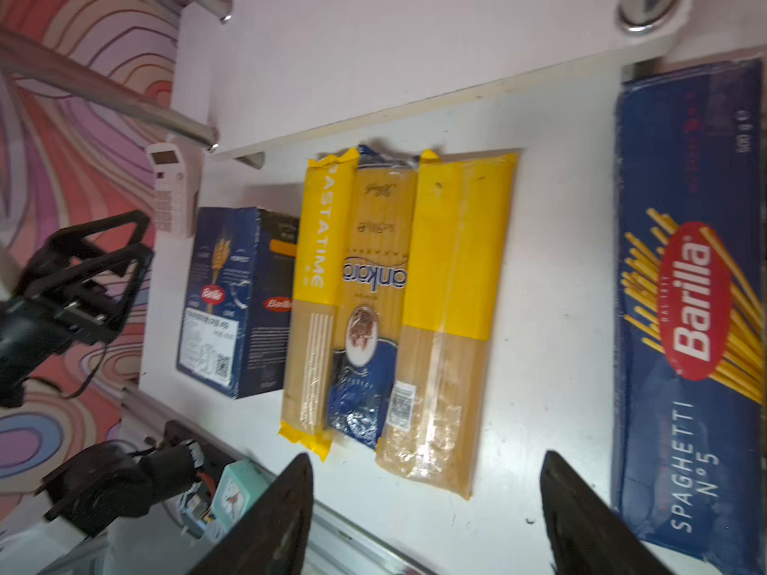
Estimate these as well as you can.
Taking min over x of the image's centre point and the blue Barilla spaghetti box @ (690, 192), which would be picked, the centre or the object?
the centre
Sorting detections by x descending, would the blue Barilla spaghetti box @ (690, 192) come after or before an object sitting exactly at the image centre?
before
